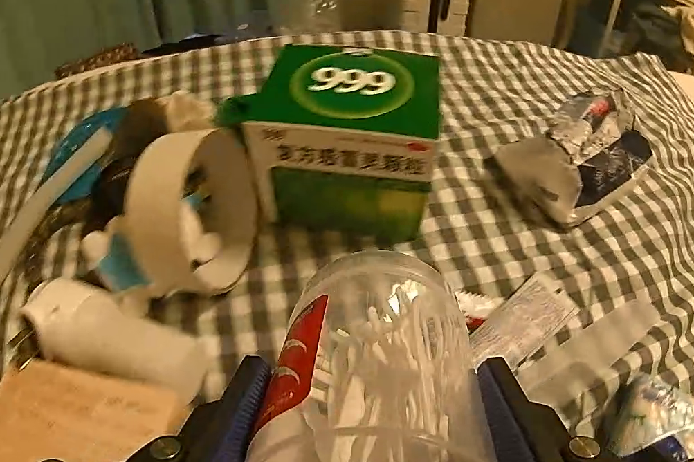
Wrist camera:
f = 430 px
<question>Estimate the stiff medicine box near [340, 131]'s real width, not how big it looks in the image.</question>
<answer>roughly 0.088 meters</answer>
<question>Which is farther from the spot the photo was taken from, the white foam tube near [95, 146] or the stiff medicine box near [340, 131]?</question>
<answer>the white foam tube</answer>
